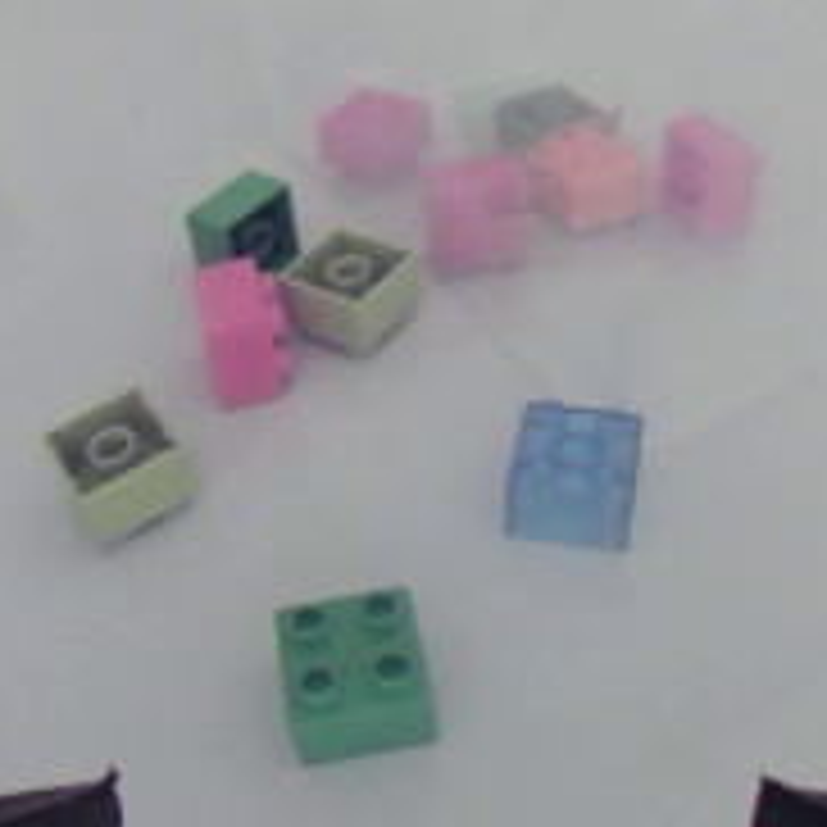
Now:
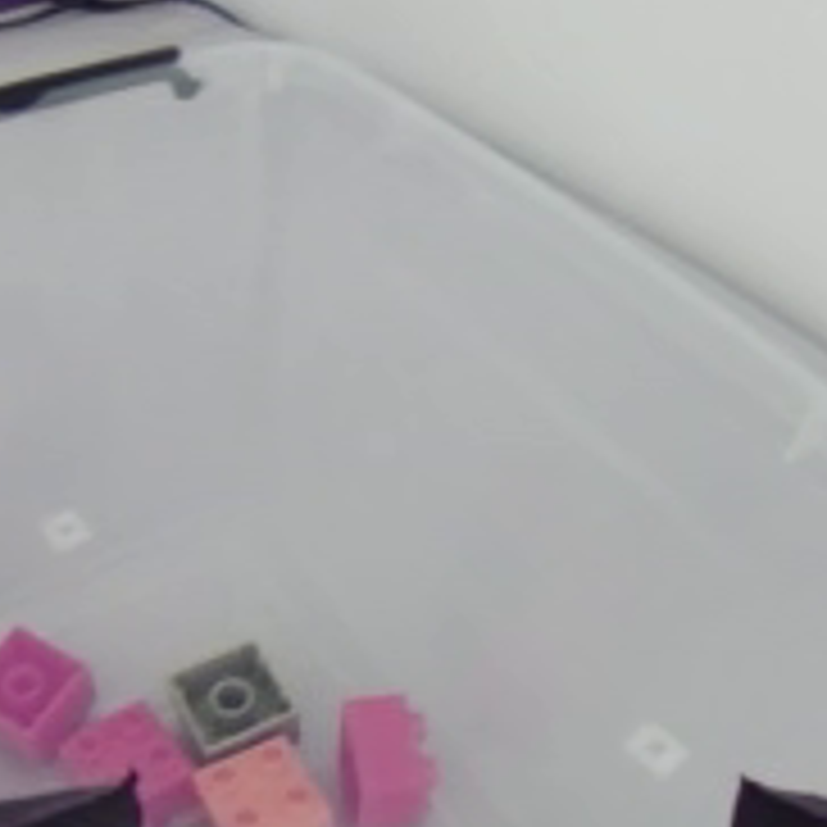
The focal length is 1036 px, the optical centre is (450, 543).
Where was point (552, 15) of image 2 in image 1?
out of view
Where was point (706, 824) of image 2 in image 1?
out of view
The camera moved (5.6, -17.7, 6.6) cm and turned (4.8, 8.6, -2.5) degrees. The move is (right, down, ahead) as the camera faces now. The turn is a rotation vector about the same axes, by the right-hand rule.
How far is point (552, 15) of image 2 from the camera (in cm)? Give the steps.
In image 1: out of view, so can't triangulate
Depth: about 57.0 cm
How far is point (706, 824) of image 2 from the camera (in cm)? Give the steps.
In image 1: out of view, so can't triangulate
Depth: about 32.0 cm
